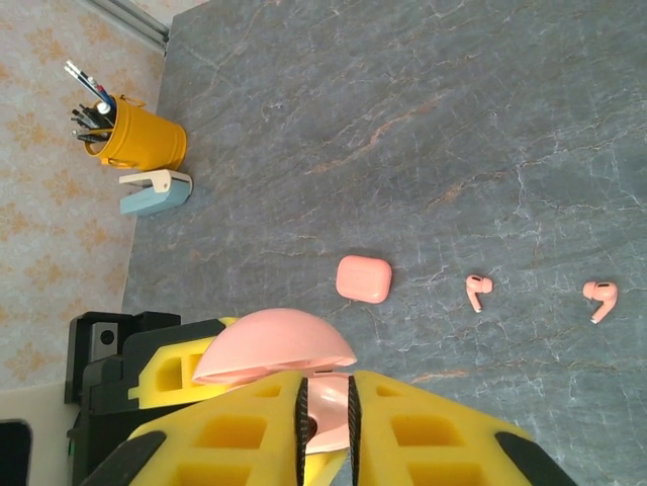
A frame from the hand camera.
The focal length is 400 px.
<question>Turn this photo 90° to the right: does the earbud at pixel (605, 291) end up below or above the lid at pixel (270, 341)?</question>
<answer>below</answer>
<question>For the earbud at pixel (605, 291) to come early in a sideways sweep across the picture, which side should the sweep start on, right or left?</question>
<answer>right</answer>
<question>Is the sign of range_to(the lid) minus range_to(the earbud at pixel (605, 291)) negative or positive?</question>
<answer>negative</answer>
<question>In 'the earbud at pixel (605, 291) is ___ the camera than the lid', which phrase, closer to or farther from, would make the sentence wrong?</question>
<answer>closer to</answer>
